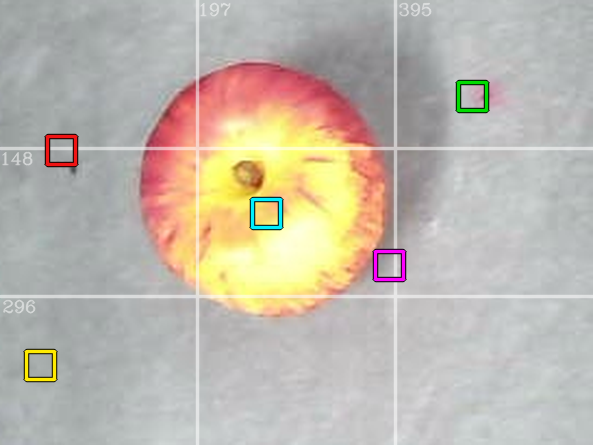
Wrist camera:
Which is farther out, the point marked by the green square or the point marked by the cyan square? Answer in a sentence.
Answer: Of the pair the point marked by the green square and the point marked by the cyan square, the one farther out is the point marked by the green square.
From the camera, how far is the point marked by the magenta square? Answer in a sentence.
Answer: The distance from the camera to the point marked by the magenta square is 0.324 m.
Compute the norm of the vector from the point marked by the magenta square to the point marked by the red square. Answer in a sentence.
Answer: The direct distance between the point marked by the magenta square and the point marked by the red square works out to 0.142 m.
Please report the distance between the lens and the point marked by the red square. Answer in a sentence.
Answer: The camera depth at the point marked by the red square is 0.384 m.
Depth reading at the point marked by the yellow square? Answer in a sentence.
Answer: From the viewpoint of this photo, the point marked by the yellow square is 0.373 m away.
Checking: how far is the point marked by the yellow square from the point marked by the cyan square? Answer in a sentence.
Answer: The point marked by the yellow square and the point marked by the cyan square are 0.145 m apart.
